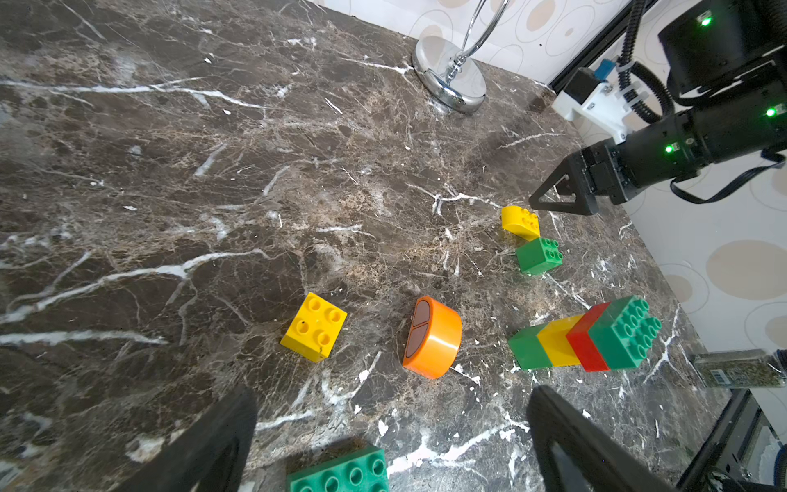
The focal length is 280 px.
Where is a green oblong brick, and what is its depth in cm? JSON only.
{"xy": [341, 470], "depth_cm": 17.9}
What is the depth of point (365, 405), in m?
0.218
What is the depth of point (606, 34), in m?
0.643
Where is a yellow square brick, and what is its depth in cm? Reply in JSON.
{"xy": [313, 325], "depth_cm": 18.7}
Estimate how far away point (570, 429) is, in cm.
7.5
